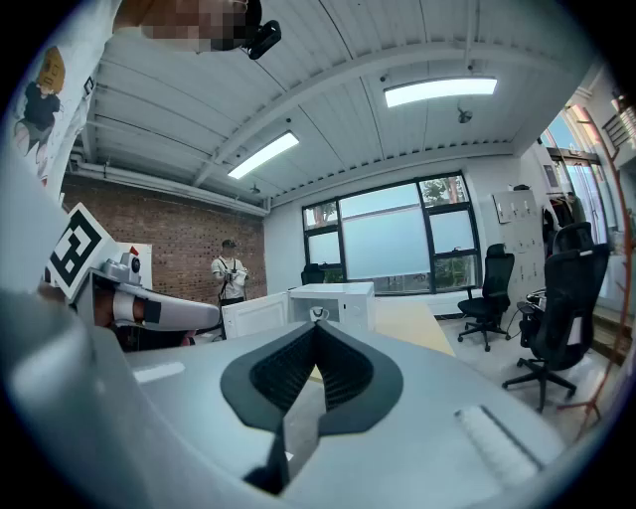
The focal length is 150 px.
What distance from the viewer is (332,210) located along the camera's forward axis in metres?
3.230

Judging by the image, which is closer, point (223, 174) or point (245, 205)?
point (223, 174)

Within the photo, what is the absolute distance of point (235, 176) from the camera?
1917 mm

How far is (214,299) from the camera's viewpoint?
253.8cm

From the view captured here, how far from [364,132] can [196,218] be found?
3225 mm

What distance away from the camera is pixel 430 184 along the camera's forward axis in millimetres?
2264

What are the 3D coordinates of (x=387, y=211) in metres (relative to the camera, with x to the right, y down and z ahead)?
(1.306, -0.791, 2.698)

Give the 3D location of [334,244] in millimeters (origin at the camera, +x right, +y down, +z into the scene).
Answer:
(326, -177, 3195)

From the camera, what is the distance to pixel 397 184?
8.391 feet

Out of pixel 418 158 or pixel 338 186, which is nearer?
pixel 418 158

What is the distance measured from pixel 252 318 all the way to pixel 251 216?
3491 millimetres

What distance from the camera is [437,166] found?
206.9 centimetres

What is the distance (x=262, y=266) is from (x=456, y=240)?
422.2 centimetres

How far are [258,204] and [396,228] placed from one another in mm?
3270

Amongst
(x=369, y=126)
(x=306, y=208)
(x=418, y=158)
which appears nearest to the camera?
(x=369, y=126)

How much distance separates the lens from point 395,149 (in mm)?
2065

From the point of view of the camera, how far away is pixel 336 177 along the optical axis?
2813 mm

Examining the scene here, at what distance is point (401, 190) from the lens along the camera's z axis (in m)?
2.561

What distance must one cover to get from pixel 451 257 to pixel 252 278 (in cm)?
414.3

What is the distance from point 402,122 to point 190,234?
3.863 meters

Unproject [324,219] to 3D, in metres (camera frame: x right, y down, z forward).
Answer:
(0.118, -0.743, 3.319)

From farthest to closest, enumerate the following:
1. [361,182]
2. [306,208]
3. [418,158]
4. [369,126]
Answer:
[306,208]
[361,182]
[418,158]
[369,126]

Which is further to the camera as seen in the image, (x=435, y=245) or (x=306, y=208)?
(x=306, y=208)
